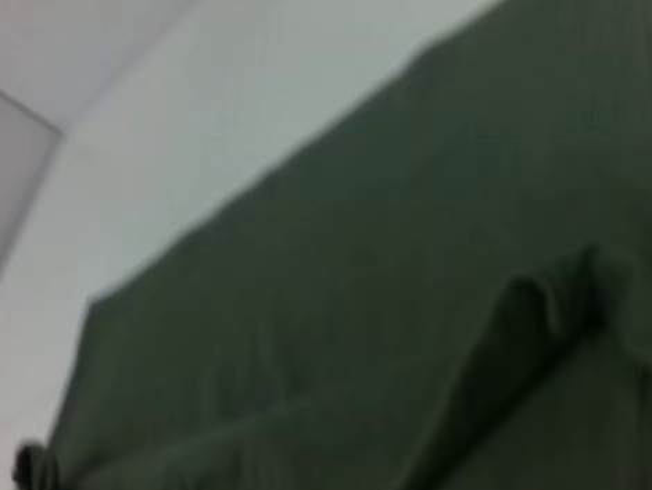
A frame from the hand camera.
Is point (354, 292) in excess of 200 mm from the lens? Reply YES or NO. YES.
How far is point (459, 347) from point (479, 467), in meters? Somewhere around 0.057 m.
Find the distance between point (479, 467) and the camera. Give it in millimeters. Approximately 295 mm.
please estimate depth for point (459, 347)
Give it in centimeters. Its depth is about 33.8 cm.
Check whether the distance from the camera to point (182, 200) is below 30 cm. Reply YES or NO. NO.
